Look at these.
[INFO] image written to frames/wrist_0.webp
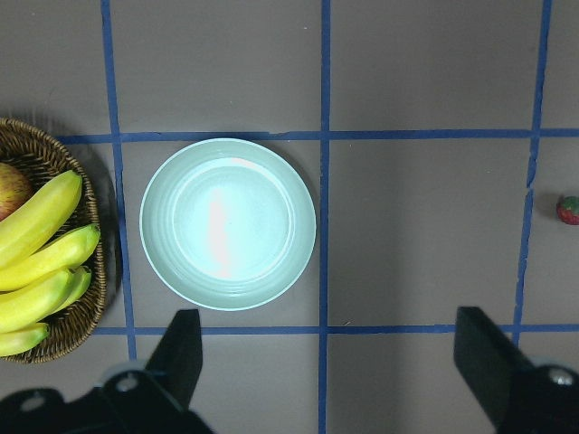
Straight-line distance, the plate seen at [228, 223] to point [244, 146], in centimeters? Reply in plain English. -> Somewhere around 9.3cm.
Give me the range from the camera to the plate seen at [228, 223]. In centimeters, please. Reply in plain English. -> Approximately 49.5cm.
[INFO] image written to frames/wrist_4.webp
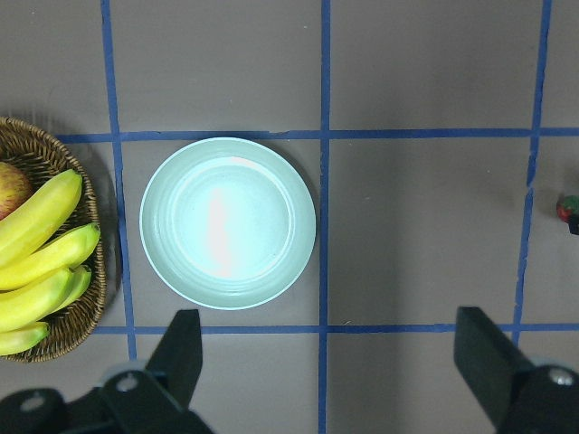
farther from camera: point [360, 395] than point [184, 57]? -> yes
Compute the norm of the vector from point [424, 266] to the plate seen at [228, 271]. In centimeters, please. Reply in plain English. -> ~23.6cm
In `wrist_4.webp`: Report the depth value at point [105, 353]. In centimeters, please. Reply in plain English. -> I'd estimate 53.3cm.
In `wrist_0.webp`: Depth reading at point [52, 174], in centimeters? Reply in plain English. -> That's 48.0cm.
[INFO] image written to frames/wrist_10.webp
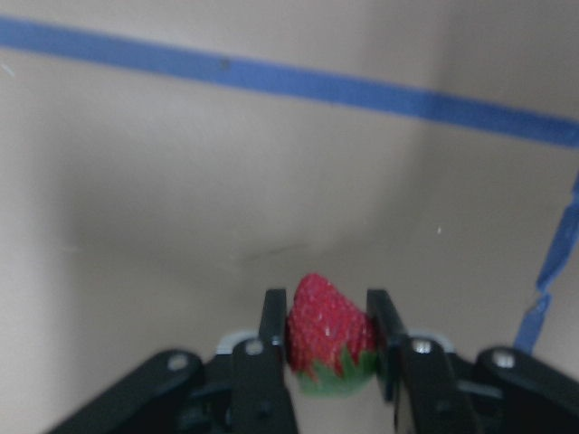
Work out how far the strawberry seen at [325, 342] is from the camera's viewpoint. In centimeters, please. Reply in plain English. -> The depth is 13.6cm.
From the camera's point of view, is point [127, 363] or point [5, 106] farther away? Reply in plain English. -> Point [127, 363], I'd say.
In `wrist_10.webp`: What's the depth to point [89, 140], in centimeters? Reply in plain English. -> Around 14.8cm.
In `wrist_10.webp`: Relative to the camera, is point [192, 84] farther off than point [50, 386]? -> no
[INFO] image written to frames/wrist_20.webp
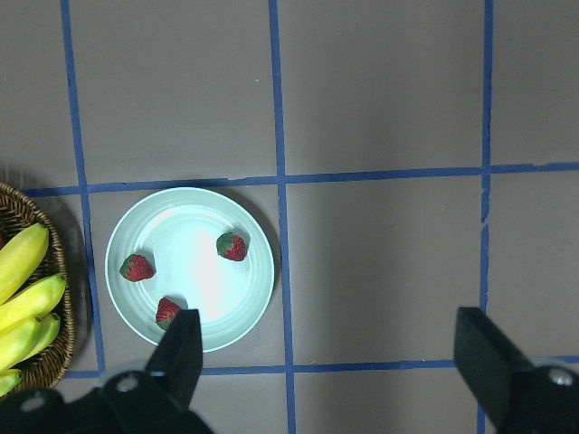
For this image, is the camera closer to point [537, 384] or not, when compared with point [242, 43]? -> yes
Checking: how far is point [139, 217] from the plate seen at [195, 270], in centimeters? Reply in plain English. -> approx 9.1cm
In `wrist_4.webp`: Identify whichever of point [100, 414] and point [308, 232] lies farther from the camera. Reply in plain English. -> Point [308, 232] is the farther one.
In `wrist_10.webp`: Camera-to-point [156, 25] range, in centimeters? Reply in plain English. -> About 13.7cm from the camera.
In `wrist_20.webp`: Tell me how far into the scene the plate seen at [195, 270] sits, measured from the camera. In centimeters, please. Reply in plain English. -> Maybe 51.4cm.
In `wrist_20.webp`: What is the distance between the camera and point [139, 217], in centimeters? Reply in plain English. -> Roughly 49.7cm from the viewpoint.
